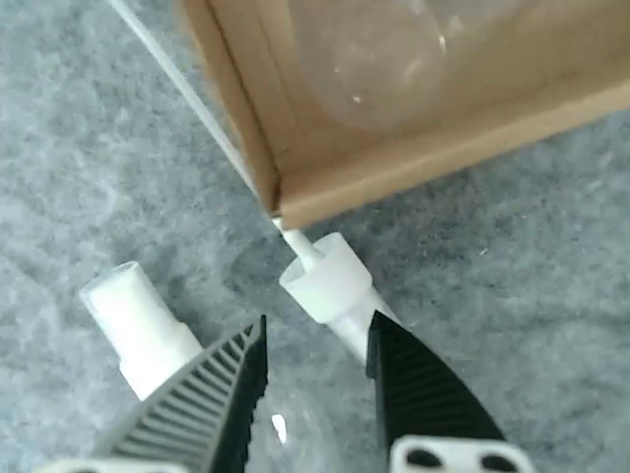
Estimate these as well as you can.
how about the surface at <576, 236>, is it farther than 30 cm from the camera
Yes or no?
no
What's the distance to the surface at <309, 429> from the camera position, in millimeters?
160 mm
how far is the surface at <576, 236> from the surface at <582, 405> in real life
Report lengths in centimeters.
6.4 cm
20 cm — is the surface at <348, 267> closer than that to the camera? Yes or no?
yes
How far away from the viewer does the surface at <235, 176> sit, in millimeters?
132 mm
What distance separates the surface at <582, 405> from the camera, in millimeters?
159 mm
